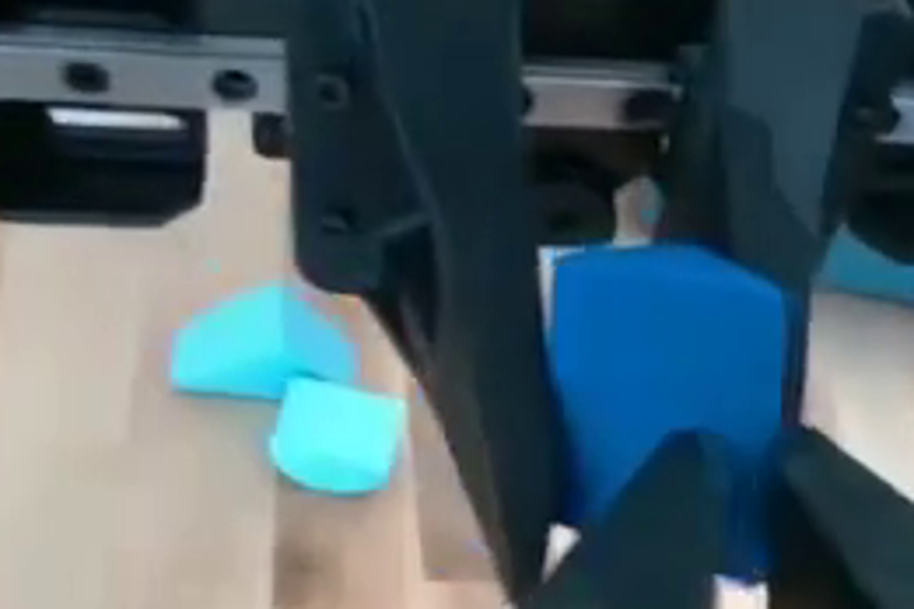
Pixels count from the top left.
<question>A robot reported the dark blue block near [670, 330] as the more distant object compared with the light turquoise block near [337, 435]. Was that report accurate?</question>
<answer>no</answer>
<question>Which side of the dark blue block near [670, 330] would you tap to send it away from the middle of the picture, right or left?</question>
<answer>left</answer>
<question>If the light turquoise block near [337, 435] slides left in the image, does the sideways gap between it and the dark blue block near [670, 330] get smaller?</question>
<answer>no</answer>
